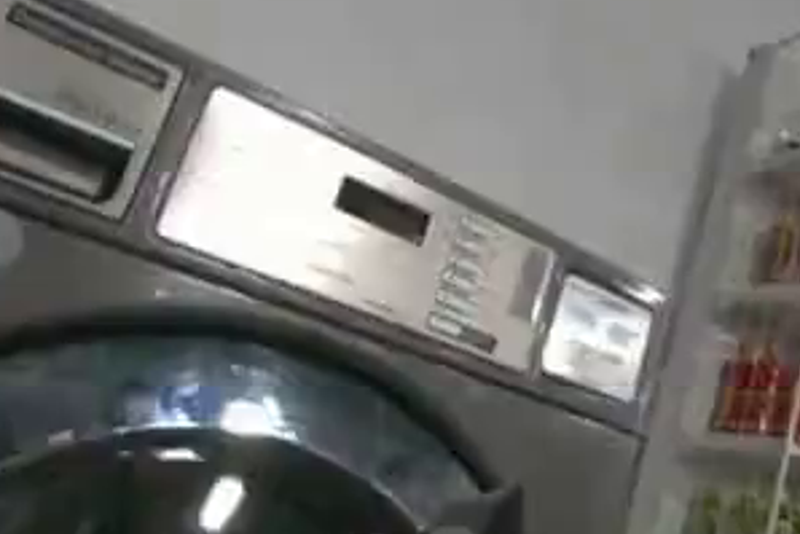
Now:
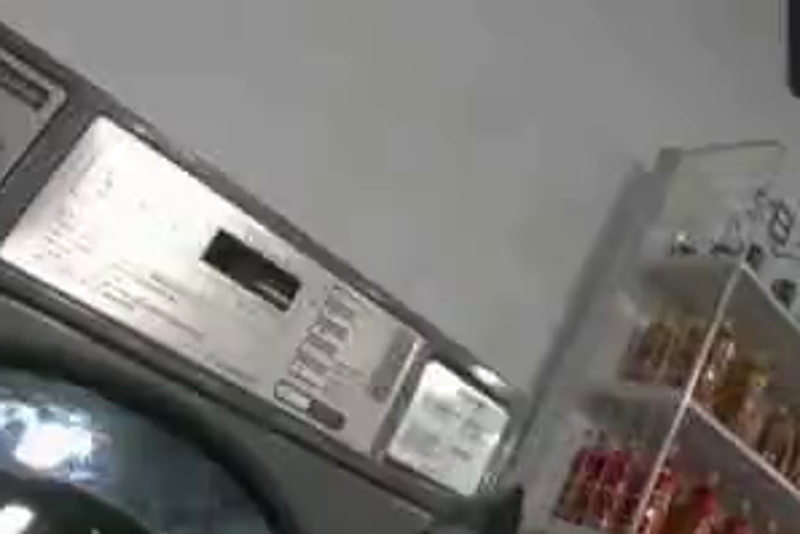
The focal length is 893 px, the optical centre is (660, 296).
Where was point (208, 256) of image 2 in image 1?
[341, 204]
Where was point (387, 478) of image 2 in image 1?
[550, 393]
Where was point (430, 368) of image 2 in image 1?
[568, 282]
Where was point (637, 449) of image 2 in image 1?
[781, 351]
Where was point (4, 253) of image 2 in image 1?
[163, 231]
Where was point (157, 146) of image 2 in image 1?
[272, 106]
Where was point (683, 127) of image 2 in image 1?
[766, 19]
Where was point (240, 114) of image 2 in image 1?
[340, 96]
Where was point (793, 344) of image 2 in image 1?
out of view
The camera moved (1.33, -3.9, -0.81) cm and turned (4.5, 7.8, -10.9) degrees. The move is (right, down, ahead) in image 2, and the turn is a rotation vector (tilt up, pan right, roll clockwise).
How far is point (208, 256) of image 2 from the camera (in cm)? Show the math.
Same point in image 1: (341, 204)
Lens distortion: small
Without the rotation = (341, 204) rotated by (-4.5, -7.8, 10.9) degrees = (218, 197)
Shift in y = 197 − 256 = -59 px
Pixels from centre = 197 − 296 = -99 px
Depth = (focal length × move down − pixels from centre × move ahead) / shift = (893 × (-3.9) − (-99) × (-0.81)) / (-59) = (-3482.7 − 80.19) / (-59) = -3562.89 / (-59) = 60.4 cm
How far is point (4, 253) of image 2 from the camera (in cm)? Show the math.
Same point in image 1: (163, 231)
Lens distortion: too large to triangulate
Depth by eye ≈ 51.9 cm
